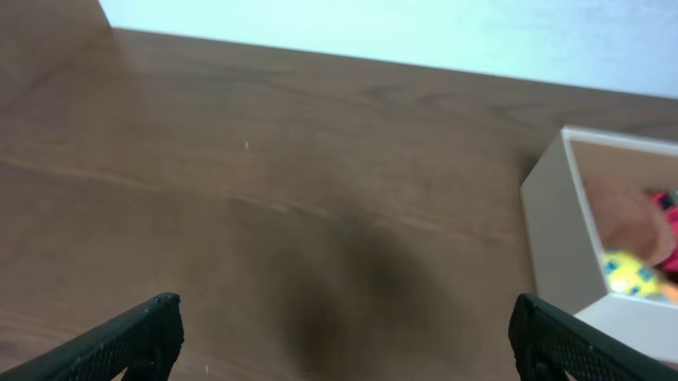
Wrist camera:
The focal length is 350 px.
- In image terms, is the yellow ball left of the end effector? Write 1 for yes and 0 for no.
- 0
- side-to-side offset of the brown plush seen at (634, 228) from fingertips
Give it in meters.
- right: 0.263 metres
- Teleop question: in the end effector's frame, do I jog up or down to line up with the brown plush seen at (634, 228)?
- down
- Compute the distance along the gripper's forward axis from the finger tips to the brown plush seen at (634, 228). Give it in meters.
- approximately 0.190 metres
